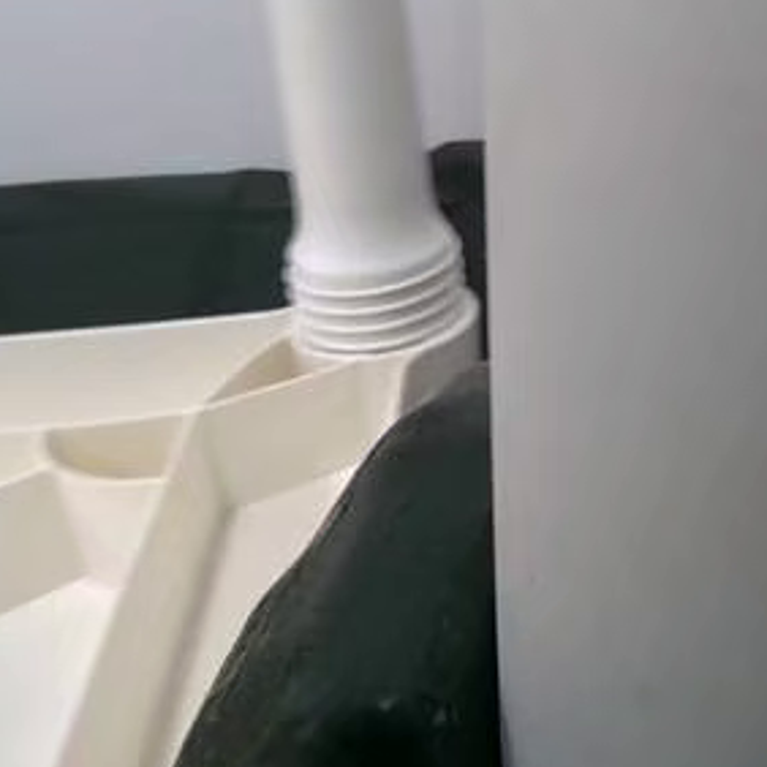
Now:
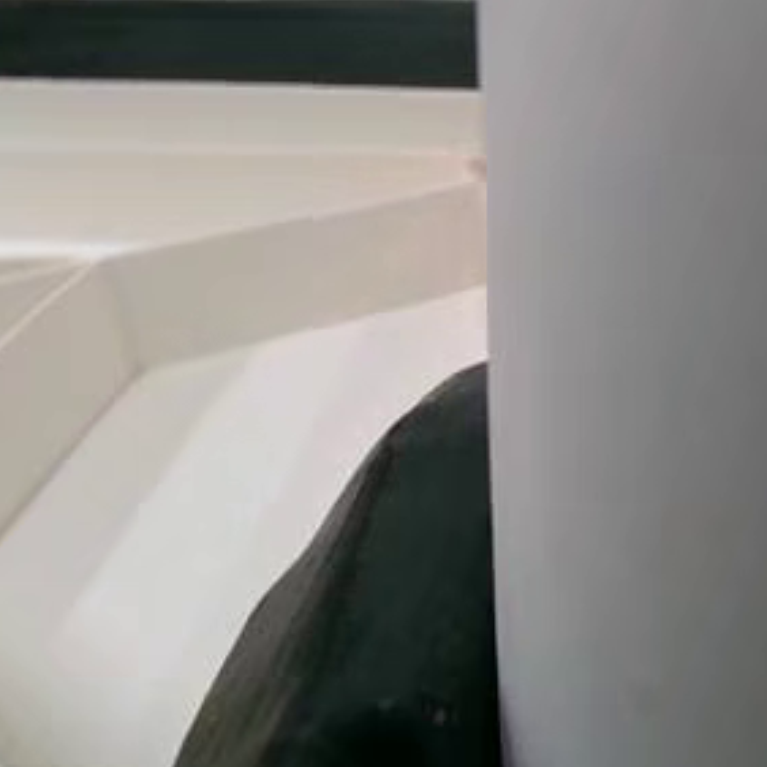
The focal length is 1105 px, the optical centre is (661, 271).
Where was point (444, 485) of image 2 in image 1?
on the gripper
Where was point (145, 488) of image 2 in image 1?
out of view
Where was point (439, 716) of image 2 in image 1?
on the gripper
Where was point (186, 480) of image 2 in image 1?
out of view
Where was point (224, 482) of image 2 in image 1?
out of view
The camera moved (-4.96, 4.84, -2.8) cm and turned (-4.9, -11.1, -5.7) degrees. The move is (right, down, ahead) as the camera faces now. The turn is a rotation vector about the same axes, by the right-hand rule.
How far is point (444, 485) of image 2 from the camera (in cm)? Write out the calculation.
Match in image 1: it moves with the camera, so can't triangulate
Depth ≈ 6.7 cm
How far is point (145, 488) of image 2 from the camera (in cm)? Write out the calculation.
Match in image 1: out of view, so can't triangulate
Depth ≈ 22.1 cm
